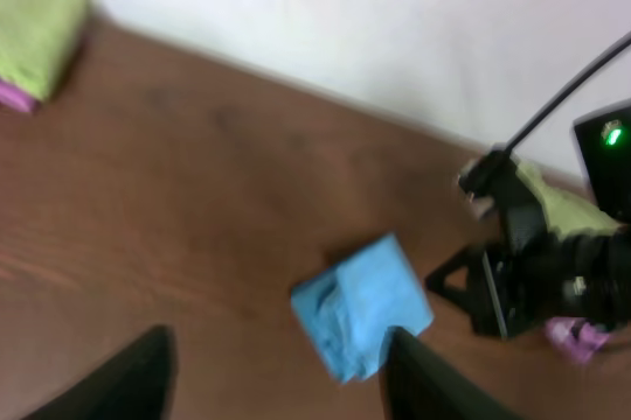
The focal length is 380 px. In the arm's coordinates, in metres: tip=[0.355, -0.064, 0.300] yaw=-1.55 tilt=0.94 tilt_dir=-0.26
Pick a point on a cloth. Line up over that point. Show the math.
Cloth: at (363, 298)
Going straight down, the gripper lands at: (158, 372)
Error right in the image: about 0.208 m
Error up in the image: about 0.080 m
Image right, in the arm's axes = (cos(yaw), sin(yaw)) = (cos(-1.55), sin(-1.55)) = (0.021, -1.000)
Image up, in the arm's axes = (-sin(yaw), cos(yaw)) = (1.000, 0.021)
Move = error right * image right + error up * image up = 0.208 * (0.021, -1.000) + 0.080 * (1.000, 0.021) = (0.084, -0.206) m
Goal = tip + move = (0.355, -0.064) + (0.084, -0.206) = (0.439, -0.270) m
Length of the move = sqrt(0.084^2 + (-0.206)^2) = 0.222 m
Lined up before the move (within 0.02 m)? 0.222 >= 0.02, so no
